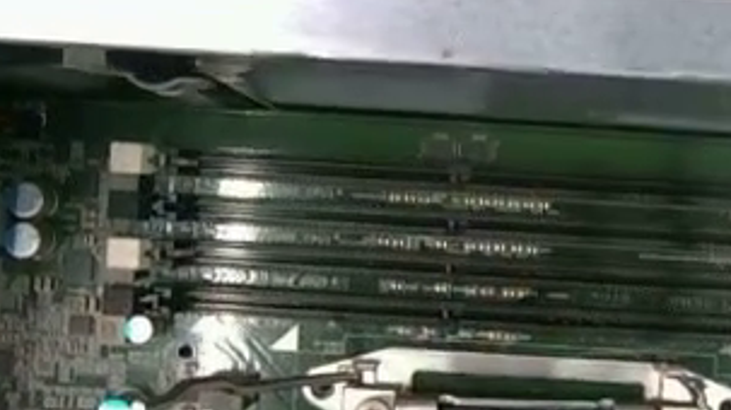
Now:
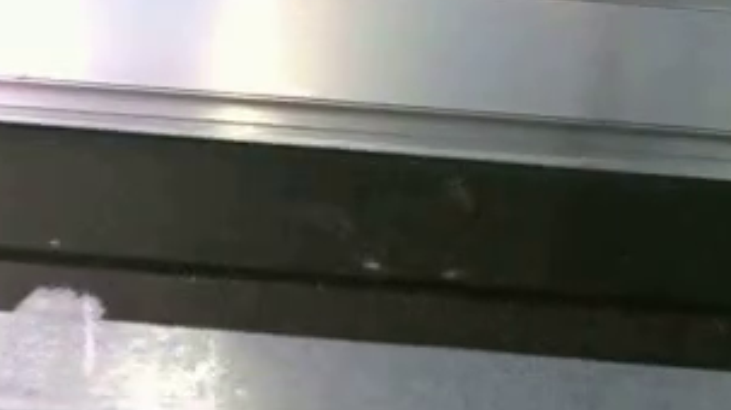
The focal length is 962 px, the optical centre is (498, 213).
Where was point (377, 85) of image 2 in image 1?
out of view
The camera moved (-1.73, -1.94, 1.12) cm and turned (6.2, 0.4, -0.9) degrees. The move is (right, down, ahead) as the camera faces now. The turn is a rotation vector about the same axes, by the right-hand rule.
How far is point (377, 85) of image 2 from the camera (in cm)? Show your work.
In image 1: out of view, so can't triangulate
Depth by eye ~ 24.1 cm
